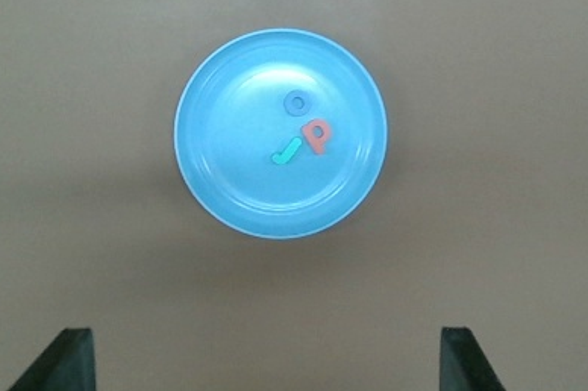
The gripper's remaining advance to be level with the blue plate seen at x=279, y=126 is 15.8 inches.
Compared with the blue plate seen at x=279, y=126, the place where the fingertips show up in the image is lower.
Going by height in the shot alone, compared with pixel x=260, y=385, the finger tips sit higher.
